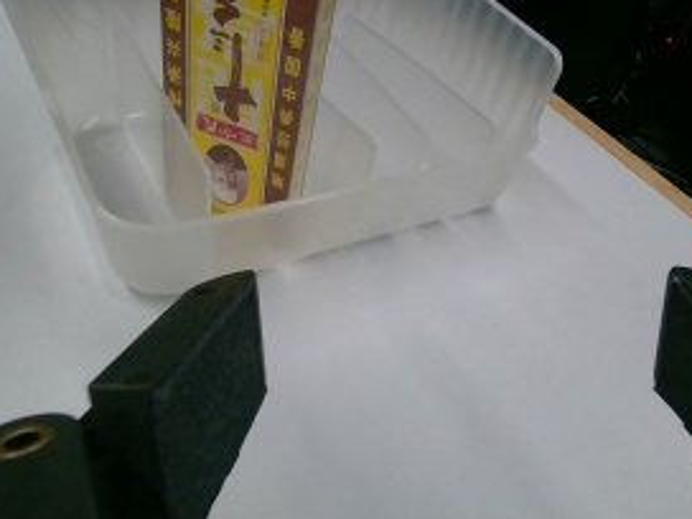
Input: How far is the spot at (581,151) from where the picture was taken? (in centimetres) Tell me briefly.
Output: The spot at (581,151) sits 40.0 cm from the camera.
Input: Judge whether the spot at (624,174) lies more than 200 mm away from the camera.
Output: yep
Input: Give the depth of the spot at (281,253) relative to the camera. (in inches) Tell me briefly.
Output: The distance between the lens and the spot at (281,253) is 9.9 in.
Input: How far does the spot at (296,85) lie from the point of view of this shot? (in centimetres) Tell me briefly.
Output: The distance from the camera to the spot at (296,85) is 21.4 cm.
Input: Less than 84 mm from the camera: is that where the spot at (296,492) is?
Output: nope
